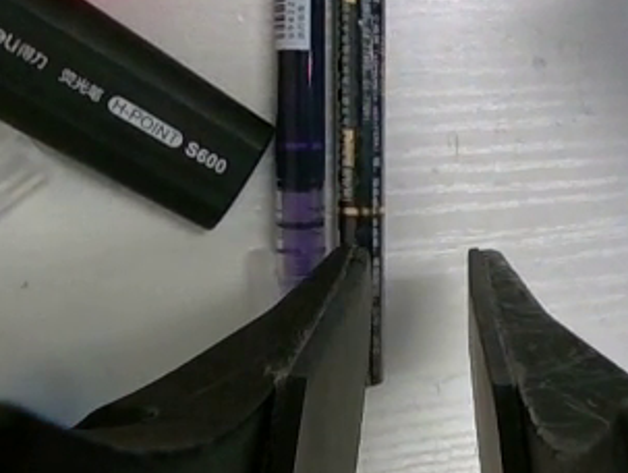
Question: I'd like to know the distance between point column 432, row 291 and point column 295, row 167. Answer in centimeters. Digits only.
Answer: 4.0

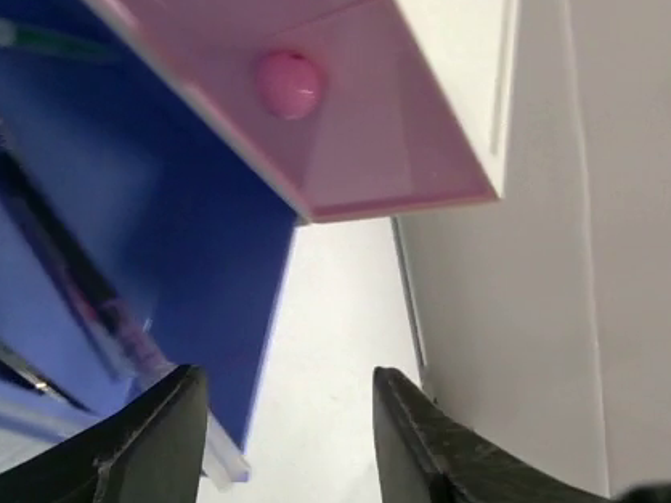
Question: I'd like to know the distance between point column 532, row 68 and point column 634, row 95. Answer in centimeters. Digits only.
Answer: 8.0

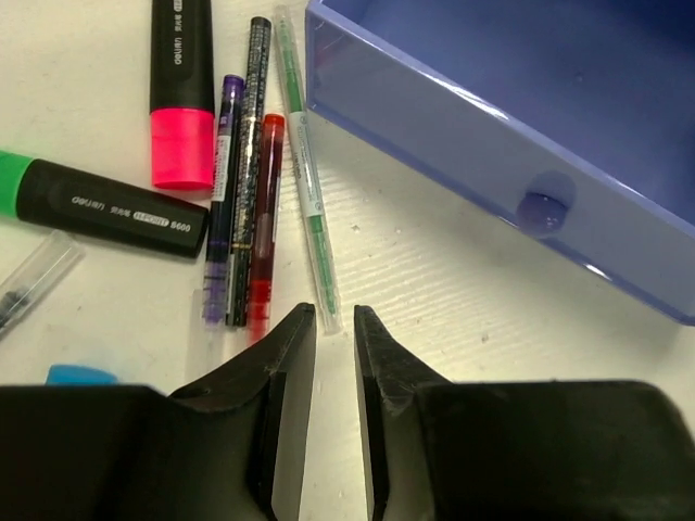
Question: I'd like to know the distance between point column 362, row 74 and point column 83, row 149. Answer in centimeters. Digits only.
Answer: 13.3

